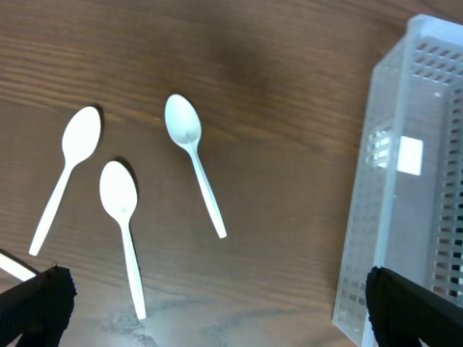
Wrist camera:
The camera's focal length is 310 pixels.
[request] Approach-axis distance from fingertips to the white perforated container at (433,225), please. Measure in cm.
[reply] about 24.1 centimeters
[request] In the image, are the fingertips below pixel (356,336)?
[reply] no
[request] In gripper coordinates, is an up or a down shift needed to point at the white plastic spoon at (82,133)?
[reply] down
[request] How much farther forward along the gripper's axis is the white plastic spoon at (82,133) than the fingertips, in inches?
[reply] about 10.2 inches
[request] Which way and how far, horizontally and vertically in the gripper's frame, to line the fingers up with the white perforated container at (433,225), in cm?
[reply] 26.3 centimeters right, then 14.8 centimeters down
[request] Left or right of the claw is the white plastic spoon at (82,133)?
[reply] left
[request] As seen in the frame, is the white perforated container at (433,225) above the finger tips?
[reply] yes
